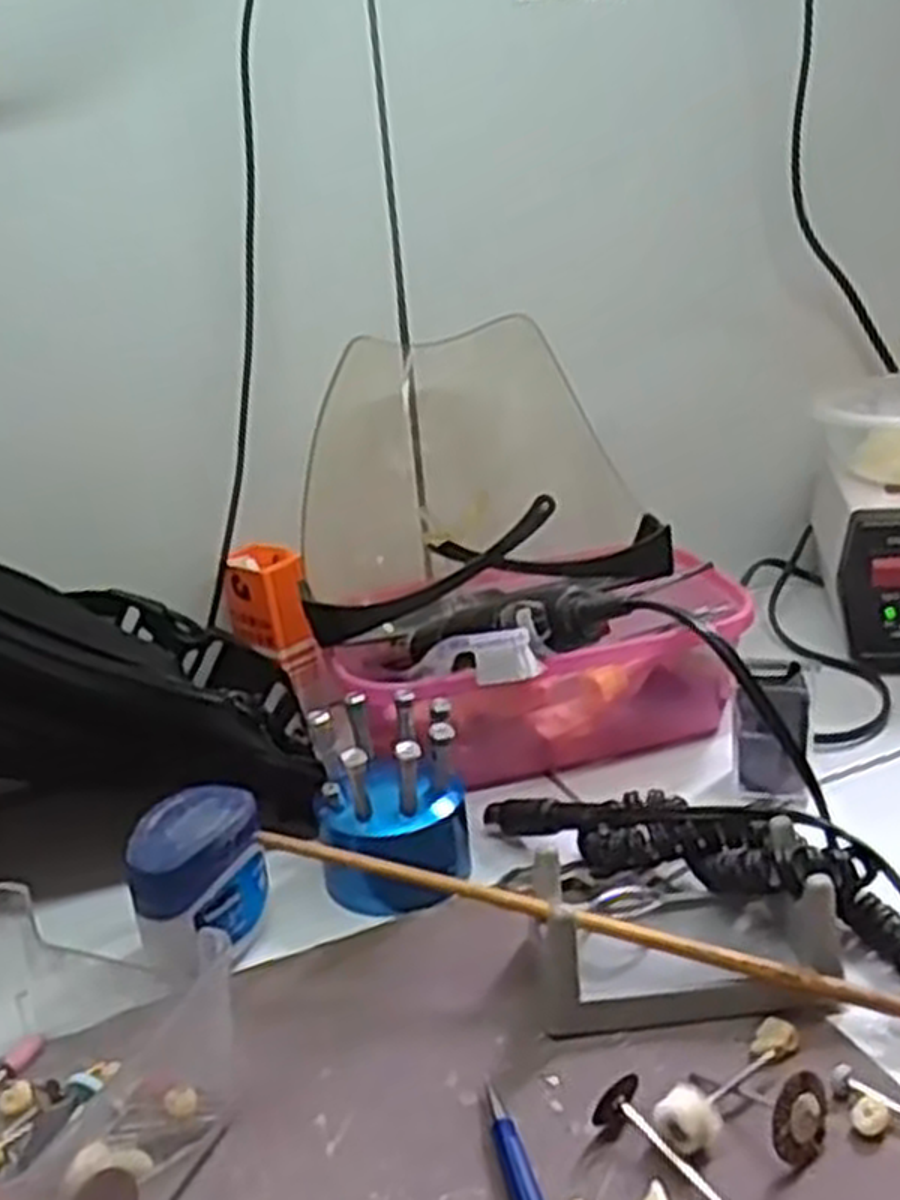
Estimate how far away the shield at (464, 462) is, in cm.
54.4
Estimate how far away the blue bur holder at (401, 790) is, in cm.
45.4
